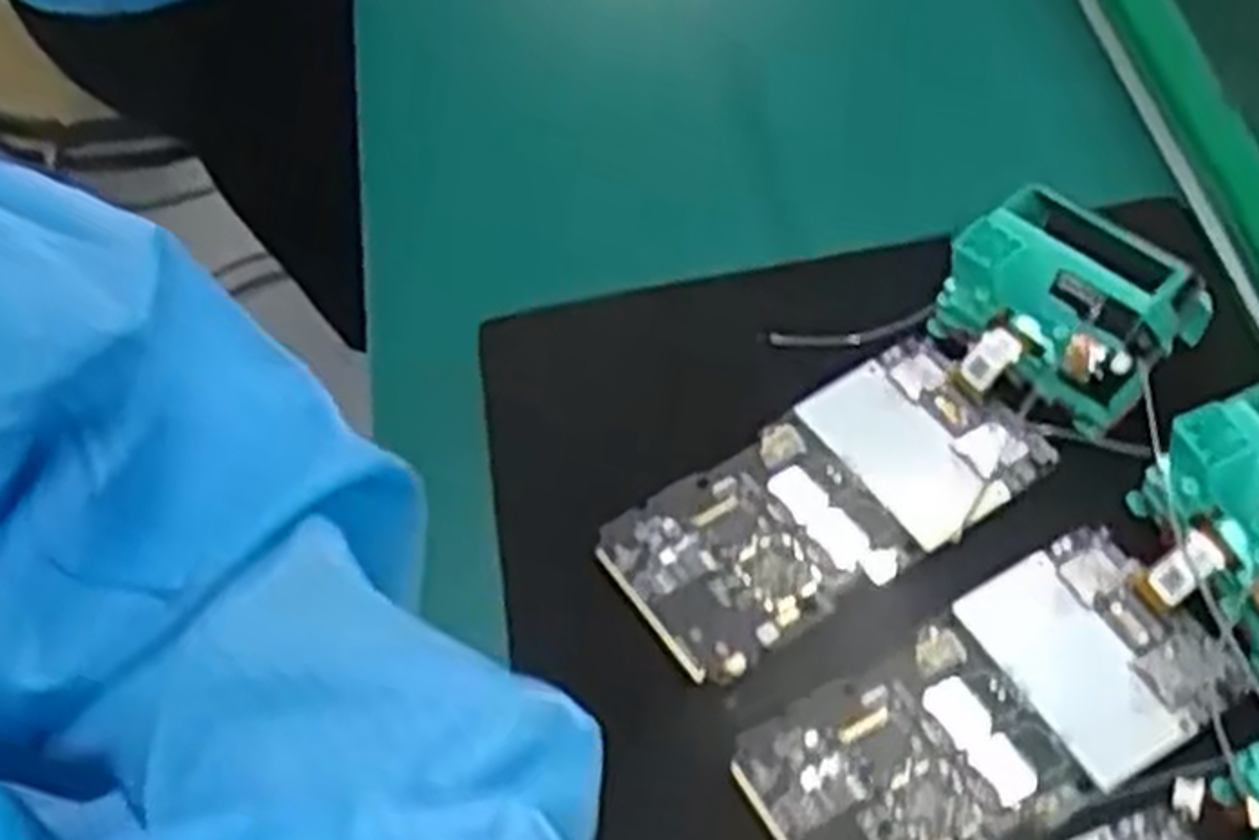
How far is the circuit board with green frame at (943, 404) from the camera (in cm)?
43.8
